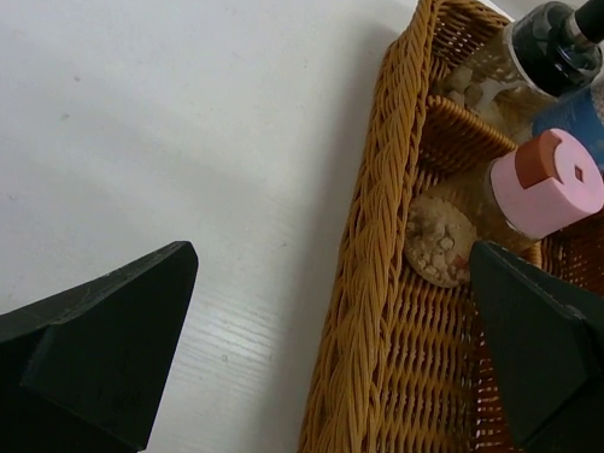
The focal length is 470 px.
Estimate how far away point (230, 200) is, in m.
0.261
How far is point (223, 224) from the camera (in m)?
0.253
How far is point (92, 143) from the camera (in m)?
0.236
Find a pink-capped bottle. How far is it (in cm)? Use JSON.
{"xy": [540, 188], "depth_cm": 22.0}
